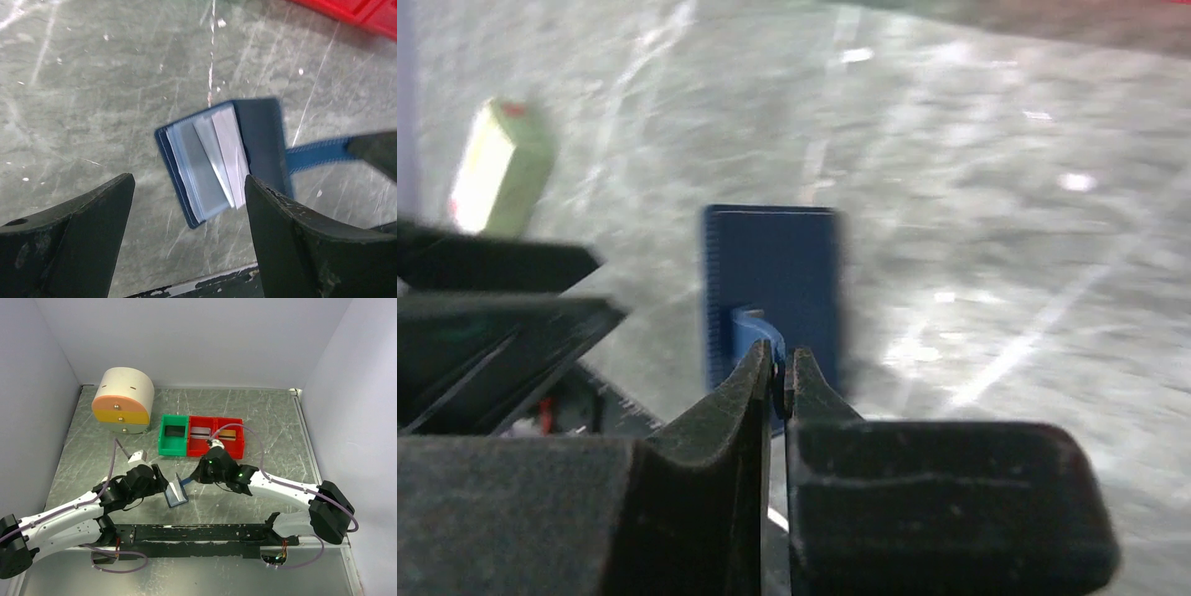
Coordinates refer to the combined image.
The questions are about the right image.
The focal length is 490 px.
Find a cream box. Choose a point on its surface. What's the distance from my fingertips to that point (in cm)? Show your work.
Where the fingertips would meet: pixel (793, 349), depth ≈ 14.9 cm
Cream box: pixel (496, 168), depth ≈ 36.2 cm
Forward = object depth - fingertip depth = 36.2 - 14.9 = 21.3 cm
Right of the fingertips ≈ -22.6 cm
Down from the fingertips ≈ -11.1 cm
Distance = √(forward² + right² + down²) = √(21.3² + (-22.6)² + (-11.1)²) = 33.0 cm
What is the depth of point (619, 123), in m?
0.325
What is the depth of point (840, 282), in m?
0.246
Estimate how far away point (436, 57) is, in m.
0.462
